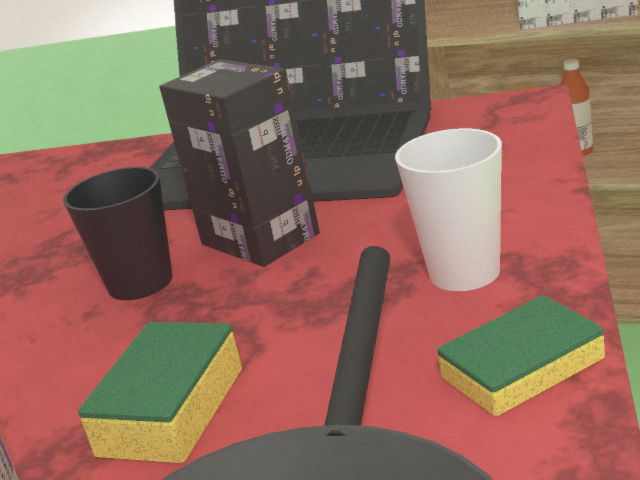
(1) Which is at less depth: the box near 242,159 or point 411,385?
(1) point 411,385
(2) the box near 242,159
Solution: (1) point 411,385
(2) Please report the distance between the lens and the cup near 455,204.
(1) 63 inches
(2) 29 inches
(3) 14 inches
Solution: (2) 29 inches
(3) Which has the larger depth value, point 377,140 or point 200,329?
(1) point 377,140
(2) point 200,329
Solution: (1) point 377,140
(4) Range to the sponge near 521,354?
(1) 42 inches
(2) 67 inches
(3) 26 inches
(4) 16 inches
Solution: (3) 26 inches
